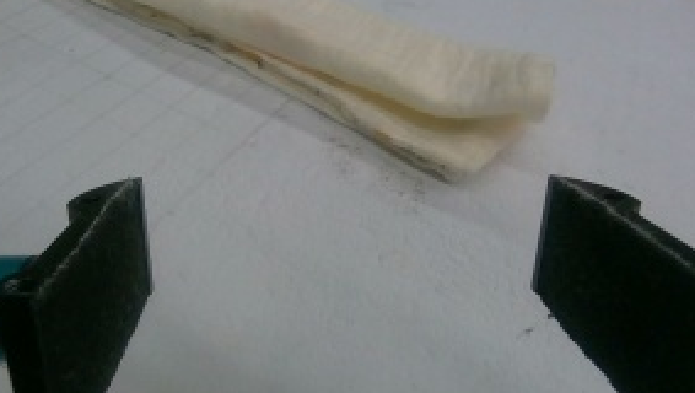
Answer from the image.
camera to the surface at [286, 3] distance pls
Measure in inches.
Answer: about 10.0 in
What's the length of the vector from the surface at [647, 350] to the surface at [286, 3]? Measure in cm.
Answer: about 22.0 cm
